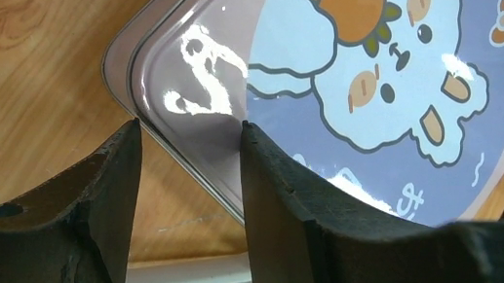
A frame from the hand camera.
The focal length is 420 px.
Prompt: Must the jaws be moved left so they line up with the metal tin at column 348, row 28?
Response: no

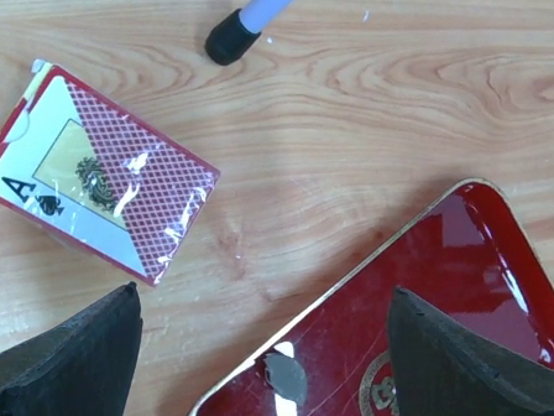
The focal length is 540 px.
Prompt: Must the jaws be moved left so they line up with the playing card at column 82, row 167?
Response: yes

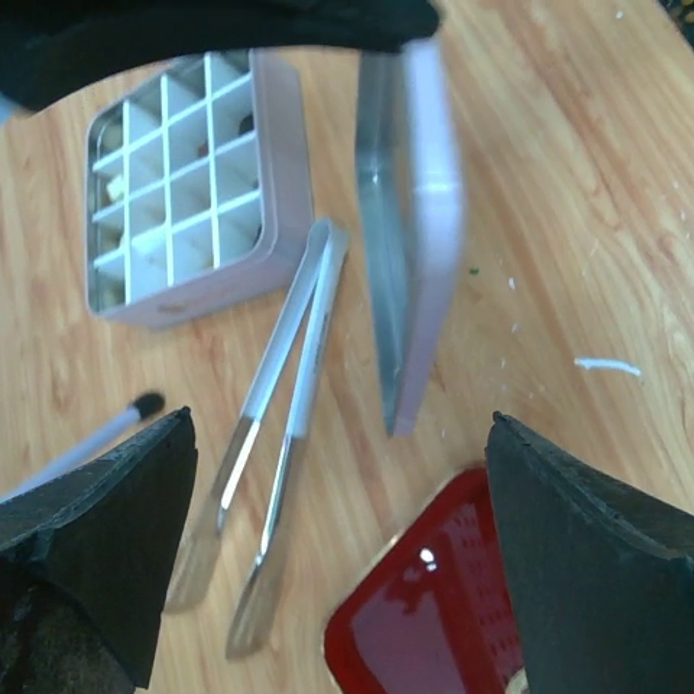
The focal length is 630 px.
Prompt: Must the jaws be moved left so they line up with the glossy red tray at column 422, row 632?
Response: no

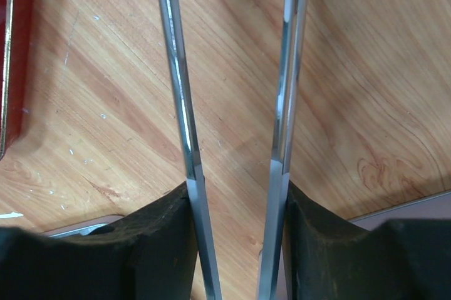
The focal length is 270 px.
Prompt: Must the jaws be moved left so they line up with the glossy red tray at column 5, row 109?
Response: yes

